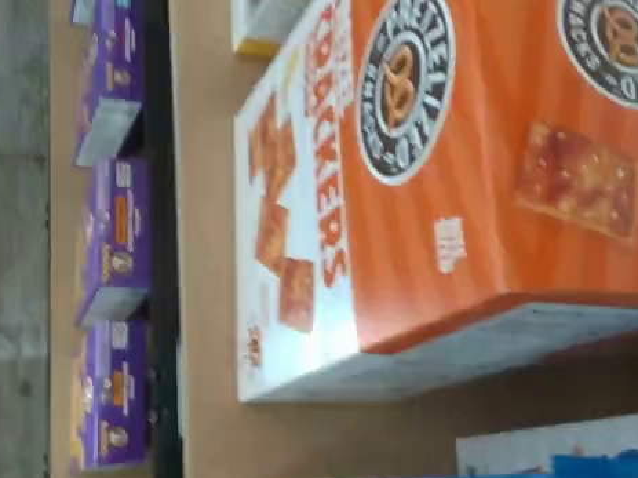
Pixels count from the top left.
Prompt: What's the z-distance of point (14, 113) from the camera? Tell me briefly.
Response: Point (14, 113) is at a depth of 1126 mm.

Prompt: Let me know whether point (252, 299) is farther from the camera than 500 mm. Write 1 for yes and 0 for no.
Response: 0

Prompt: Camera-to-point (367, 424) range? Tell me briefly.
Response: Point (367, 424) appears at a camera distance of 387 mm.

